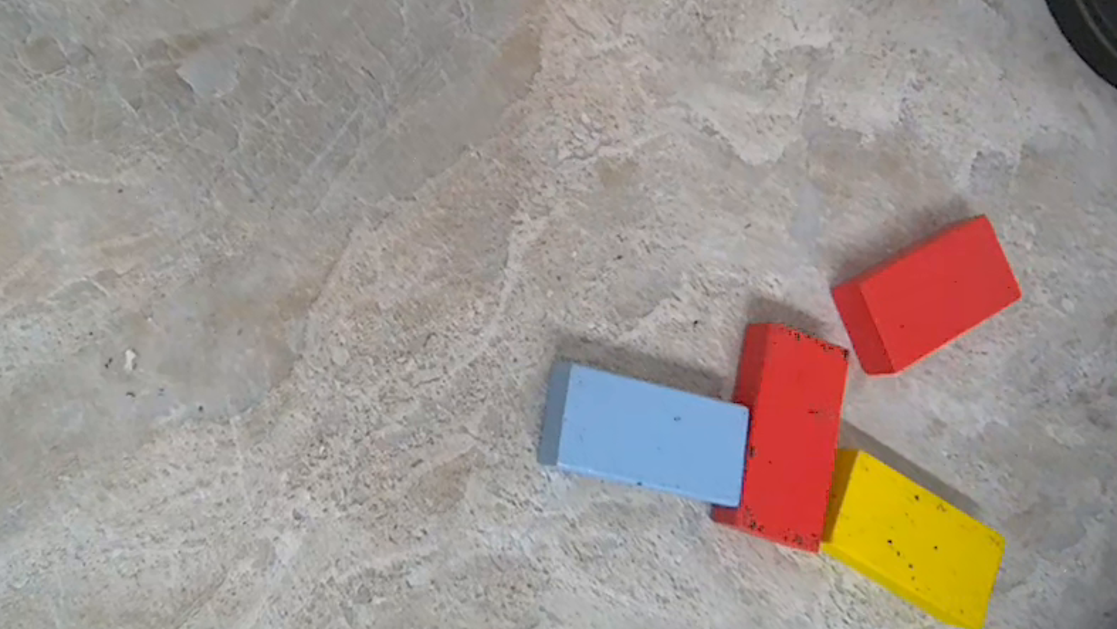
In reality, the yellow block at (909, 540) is 1.2 inches wide.
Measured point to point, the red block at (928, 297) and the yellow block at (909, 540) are 2.8 inches apart.
